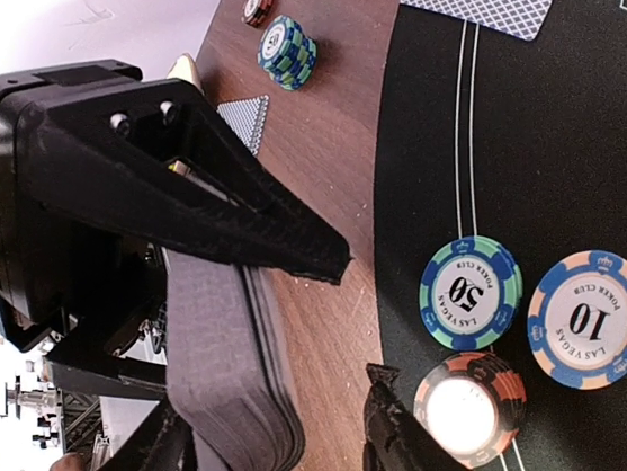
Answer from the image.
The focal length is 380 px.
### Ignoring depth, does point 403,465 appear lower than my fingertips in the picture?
Yes

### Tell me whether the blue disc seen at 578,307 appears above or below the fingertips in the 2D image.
Above

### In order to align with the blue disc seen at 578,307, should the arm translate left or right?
Right

